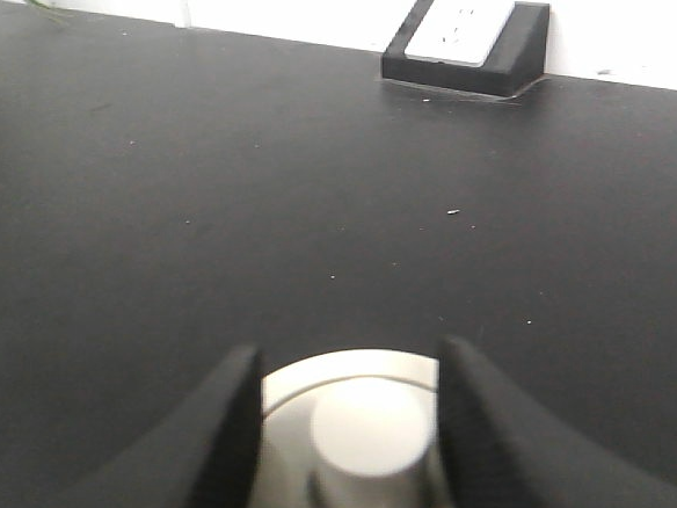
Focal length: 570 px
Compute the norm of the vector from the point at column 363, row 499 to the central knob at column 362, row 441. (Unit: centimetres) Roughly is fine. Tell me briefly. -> Roughly 1 cm.
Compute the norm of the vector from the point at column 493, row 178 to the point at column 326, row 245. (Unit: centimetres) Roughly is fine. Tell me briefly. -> Roughly 14 cm.
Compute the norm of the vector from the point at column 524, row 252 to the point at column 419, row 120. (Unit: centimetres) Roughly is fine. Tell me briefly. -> Roughly 22 cm.
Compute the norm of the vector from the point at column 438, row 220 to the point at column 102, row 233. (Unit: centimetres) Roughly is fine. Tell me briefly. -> Roughly 22 cm.
